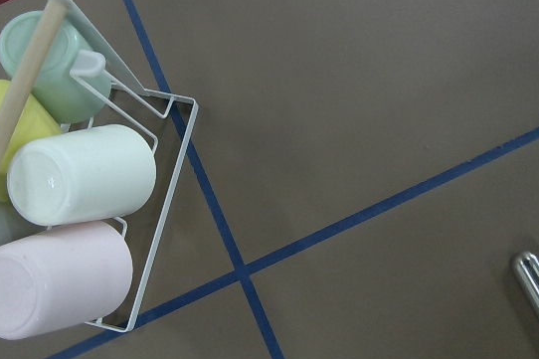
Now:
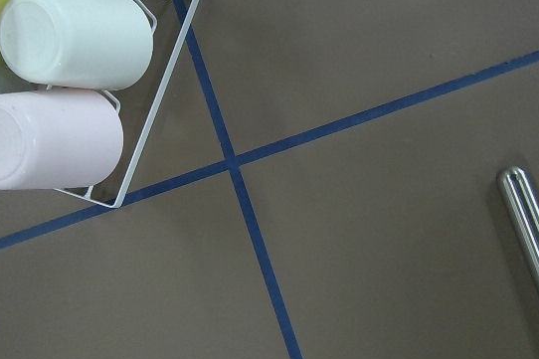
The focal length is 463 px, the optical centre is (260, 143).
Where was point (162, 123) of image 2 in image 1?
[170, 239]
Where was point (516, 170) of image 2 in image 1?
[528, 256]
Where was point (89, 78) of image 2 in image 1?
[96, 213]
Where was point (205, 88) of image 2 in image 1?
[209, 199]
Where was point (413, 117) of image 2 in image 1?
[416, 209]
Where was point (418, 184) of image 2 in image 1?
[431, 278]
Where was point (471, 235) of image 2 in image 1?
[494, 326]
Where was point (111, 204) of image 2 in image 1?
[124, 328]
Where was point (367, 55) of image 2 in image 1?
[363, 152]
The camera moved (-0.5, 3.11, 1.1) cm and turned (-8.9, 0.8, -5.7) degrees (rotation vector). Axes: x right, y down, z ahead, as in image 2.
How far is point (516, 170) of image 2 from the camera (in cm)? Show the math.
Match in image 1: (528, 256)
Lens distortion: small
Corrected for the turn = (528, 256) rotated by (8.9, -0.8, 5.7) degrees = (503, 206)
Parallax in y = 206 − 170 = 36 px
Pixels from centre = 206 − 143 = 63 px
Depth = (focal length × move down − pixels from centre × move ahead) / parallax = (463 × 3.11 − 63 × 1.1) / 36 = (1439.93 − 69.3) / 36 = 1370.63 / 36 = 38.1 cm
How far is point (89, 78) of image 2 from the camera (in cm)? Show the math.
Match in image 1: (96, 213)
Lens distortion: small
Corrected for the turn = (96, 213) rotated by (8.9, -0.8, 5.7) degrees = (88, 124)
Parallax in y = 124 − 78 = 46 px
Pixels from centre = 124 − 143 = -19 px
Depth = (focal length × move down − pixels from centre × move ahead) / parallax = (463 × 3.11 − (-19) × 1.1) / 46 = (1439.93 − (-20.9)) / 46 = 1460.83 / 46 = 31.8 cm
